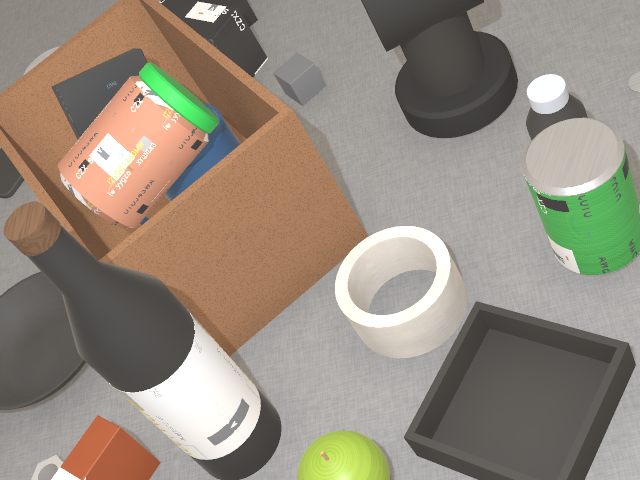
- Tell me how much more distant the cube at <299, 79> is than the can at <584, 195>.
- 32.1 centimetres
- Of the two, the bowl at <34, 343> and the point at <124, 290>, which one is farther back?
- the bowl at <34, 343>
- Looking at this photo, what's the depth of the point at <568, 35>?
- 97.2 centimetres
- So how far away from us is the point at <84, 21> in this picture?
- 134.2 centimetres
